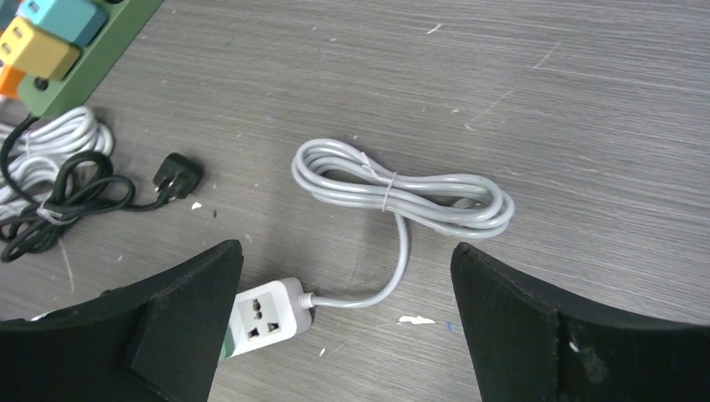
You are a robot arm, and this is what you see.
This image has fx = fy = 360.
Query: To get the teal plug at pixel (x=72, y=18) more centred, should the arm rotate the camera a bit left?
Result: yes
Query: If you reflected this image in a mirror held along its side edge, would the reflection show the black plug at pixel (x=181, y=173) to the right or left of the teal plug at pixel (x=72, y=18)?
Result: left
Query: Which direction, left or right, would you tug the black plug at pixel (x=181, y=173) to get it nearer the middle of the image?
Result: right
Query: Taking max over x of the image's centre point and the green power strip, which would be picked, the object or the centre?
Result: the centre
Query: Suppose the photo is turned upside down. Does the black plug at pixel (x=181, y=173) end up nearer the top than the green power strip?
Result: yes
Query: If the camera pans right, will the green power strip drift toward the middle of the frame?
Result: no
